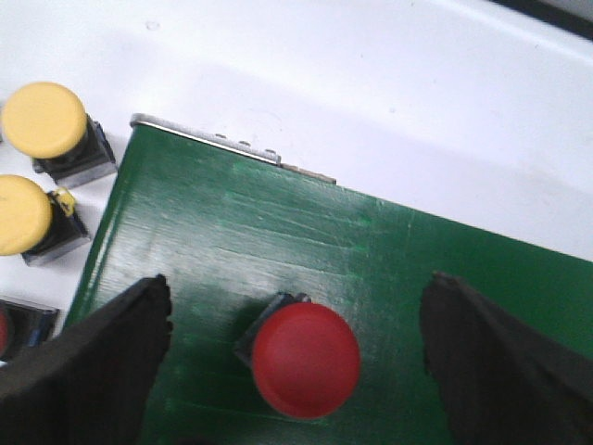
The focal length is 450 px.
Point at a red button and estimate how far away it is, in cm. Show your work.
Position in the image: (306, 360)
Opposite edges: (263, 397), (342, 317)
Apparent size = √((342 − 263)² + (397 − 317)²) = 112 px
Physical size ≈ 3.9 cm
Distance = focal length × physical size / apparent size = 450 × 3.9 / 112 = 15.7 cm
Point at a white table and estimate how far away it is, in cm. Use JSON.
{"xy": [371, 83], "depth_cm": 34.2}
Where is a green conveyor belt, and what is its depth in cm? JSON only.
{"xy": [279, 241], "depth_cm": 23.8}
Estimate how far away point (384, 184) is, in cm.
32.9
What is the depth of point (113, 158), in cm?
28.3
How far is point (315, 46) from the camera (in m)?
0.340
